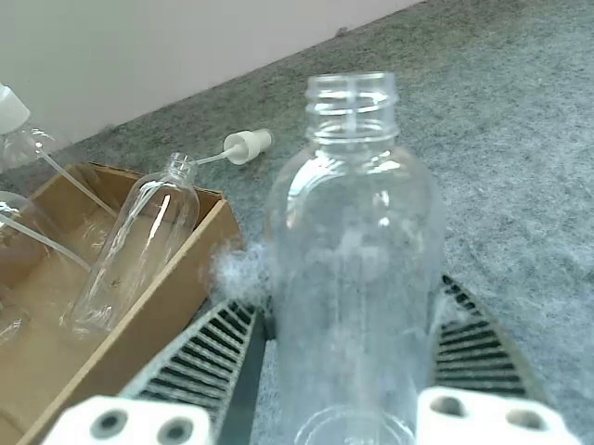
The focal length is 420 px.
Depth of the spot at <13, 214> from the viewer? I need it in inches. 8.1 in
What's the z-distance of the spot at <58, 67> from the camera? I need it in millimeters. 377 mm
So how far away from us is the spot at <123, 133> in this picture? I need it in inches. 16.3 in
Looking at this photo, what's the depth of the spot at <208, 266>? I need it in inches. 9.5 in
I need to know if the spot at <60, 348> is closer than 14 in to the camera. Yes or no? yes
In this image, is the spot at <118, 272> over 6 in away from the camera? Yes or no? yes
